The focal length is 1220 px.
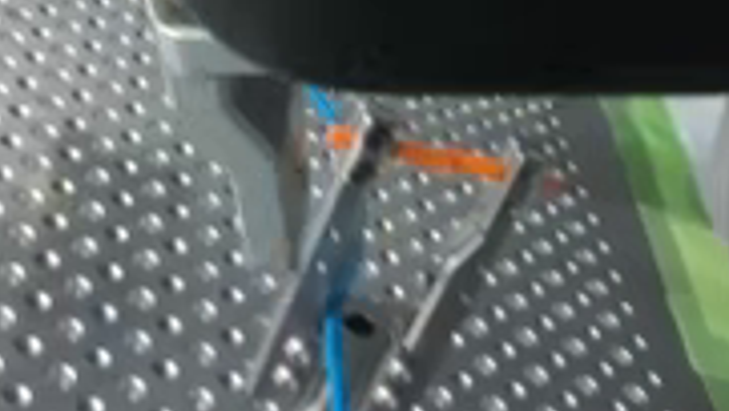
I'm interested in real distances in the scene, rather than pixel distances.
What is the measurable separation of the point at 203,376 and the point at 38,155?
11.3 centimetres

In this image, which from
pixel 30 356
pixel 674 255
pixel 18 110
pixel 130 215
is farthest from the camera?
pixel 674 255

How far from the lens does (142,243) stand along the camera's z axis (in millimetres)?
415

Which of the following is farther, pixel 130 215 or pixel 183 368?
pixel 130 215

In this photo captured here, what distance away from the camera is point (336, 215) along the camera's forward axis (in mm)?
196

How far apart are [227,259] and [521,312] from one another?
0.112 meters

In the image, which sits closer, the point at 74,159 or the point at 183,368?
the point at 183,368

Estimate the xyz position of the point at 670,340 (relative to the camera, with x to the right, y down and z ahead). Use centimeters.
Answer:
(12.0, 5.3, 47.4)

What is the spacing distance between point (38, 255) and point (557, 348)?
185 millimetres

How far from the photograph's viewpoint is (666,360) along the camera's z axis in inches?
18.21

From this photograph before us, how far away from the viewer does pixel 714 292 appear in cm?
51.5

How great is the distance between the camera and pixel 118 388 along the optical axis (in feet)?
1.178

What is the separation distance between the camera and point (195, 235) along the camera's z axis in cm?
42.7

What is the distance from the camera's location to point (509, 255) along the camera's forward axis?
48.7 centimetres

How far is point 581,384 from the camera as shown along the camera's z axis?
437 millimetres

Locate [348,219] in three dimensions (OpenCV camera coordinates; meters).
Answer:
(-0.003, 0.002, 0.199)

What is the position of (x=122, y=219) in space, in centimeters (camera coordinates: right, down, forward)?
(-8.2, 0.5, 42.0)

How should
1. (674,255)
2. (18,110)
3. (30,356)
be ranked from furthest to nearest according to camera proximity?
(674,255) > (18,110) > (30,356)

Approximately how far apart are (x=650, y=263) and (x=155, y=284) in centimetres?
22.2

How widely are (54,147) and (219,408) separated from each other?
0.130 meters

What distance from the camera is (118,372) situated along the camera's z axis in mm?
363

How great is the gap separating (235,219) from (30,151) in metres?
0.075

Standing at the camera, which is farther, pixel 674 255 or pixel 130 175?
pixel 674 255
